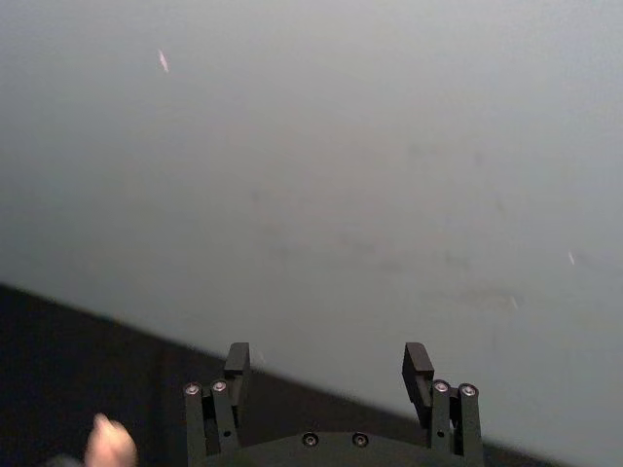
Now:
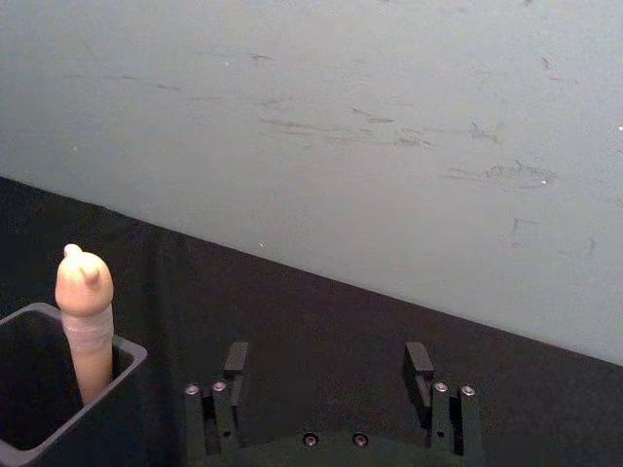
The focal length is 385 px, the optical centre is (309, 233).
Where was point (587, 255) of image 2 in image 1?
[563, 367]
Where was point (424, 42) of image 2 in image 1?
[397, 185]
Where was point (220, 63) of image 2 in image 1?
[224, 196]
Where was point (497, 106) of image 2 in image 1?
[464, 237]
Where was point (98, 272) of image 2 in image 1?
[122, 445]
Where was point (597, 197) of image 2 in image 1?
[562, 316]
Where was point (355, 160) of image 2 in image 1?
[345, 279]
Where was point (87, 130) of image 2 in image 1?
[103, 247]
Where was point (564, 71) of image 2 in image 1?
[515, 211]
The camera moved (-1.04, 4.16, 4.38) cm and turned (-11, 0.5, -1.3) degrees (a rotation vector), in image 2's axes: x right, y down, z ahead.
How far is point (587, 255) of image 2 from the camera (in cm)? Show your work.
Same point in image 1: (563, 367)
Lens distortion: small
Without the rotation = (563, 367) rotated by (11, -0.5, 1.3) degrees = (544, 293)
Disparity in x = 544 - 587 = -43 px
Pixels from centre = 544 - 309 = 235 px
Depth = (focal length * move right - pixels from centre * move ahead) / disparity = (385 * (-1.04) - 235 * 4.38) / (-43) = (-400.4 - 1029.3) / (-43) = -1429.7 / (-43) = 33.2 cm
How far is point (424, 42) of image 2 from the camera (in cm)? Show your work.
Same point in image 1: (397, 185)
Lens distortion: small
Without the rotation = (397, 185) rotated by (11, -0.5, 1.3) degrees = (399, 109)
Disparity in y = 109 - 42 = 67 px
Pixels from centre = 109 - 233 = -124 px
Depth = (focal length * move down - pixels from centre * move ahead) / disparity = (385 * 4.16 - (-124) * 4.38) / 67 = (1601.6 - (-543.12)) / 67 = 2144.72 / 67 = 32.0 cm
